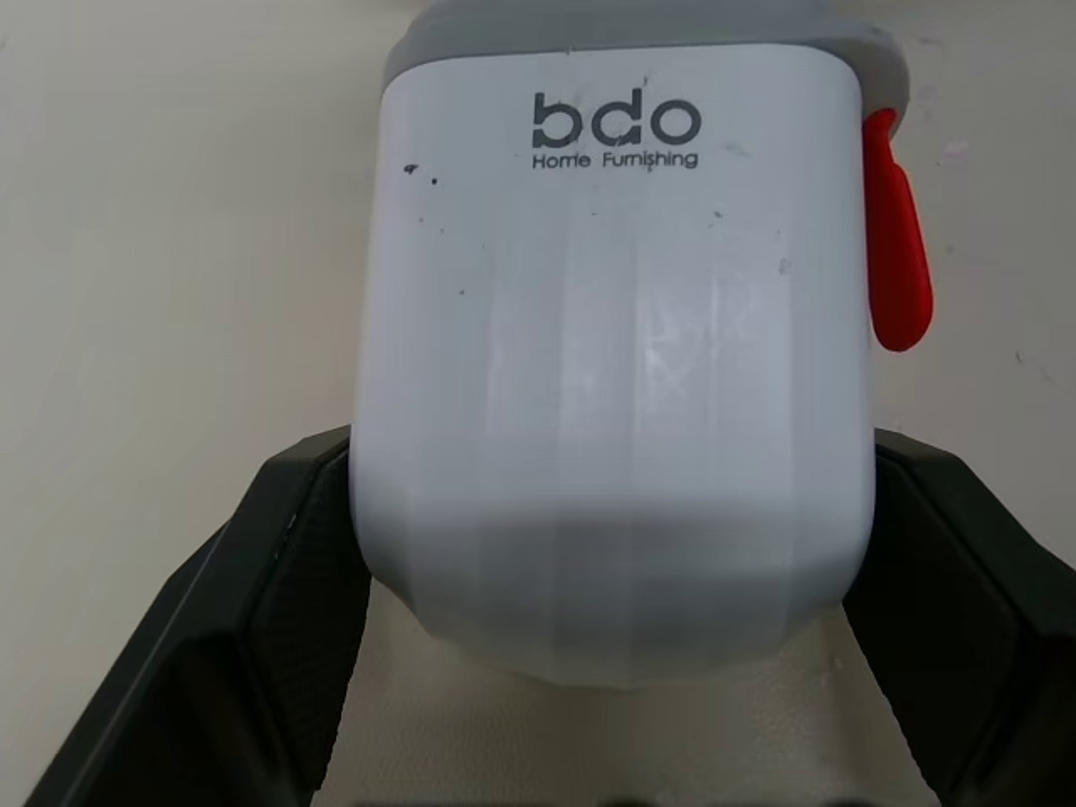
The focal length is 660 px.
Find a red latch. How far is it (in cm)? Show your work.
Location: (898, 273)
Edges: (887, 109), (904, 351)
Size in the image = sqrt((904 - 887)**2 + (351 - 109)**2) = 243 px
Physical size ~ 3.1 cm
Distance = focal length * physical size / size in the image = 660 * 3.1 / 243 = 8.4 cm
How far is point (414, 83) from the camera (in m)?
0.082
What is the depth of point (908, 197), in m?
0.083
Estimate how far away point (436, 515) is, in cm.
6.8
